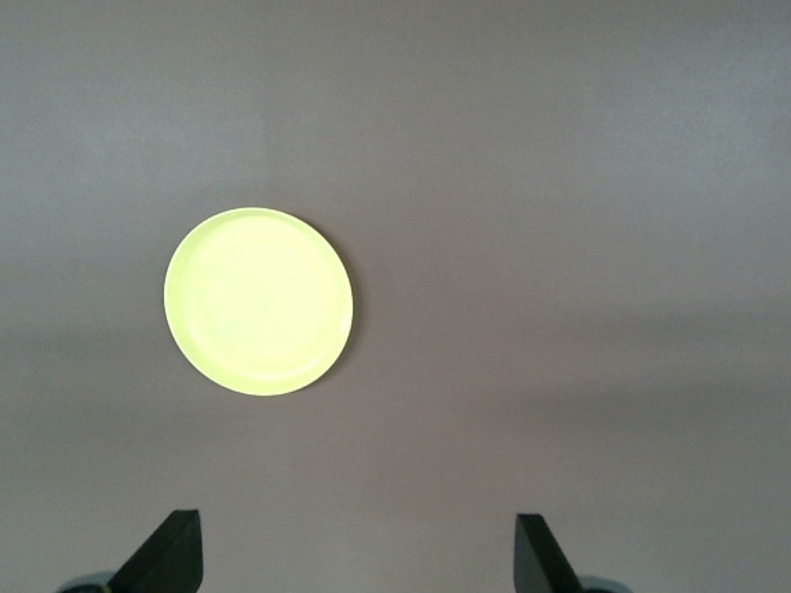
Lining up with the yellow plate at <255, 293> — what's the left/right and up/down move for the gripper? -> The horizontal and vertical correction to target the yellow plate at <255, 293> is 12.8 cm to the left and 5.7 cm up.
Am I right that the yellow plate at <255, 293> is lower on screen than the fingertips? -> No.
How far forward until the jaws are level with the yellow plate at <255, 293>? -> The fingertips would draw even with the yellow plate at <255, 293> after a forward move of 37.5 cm.
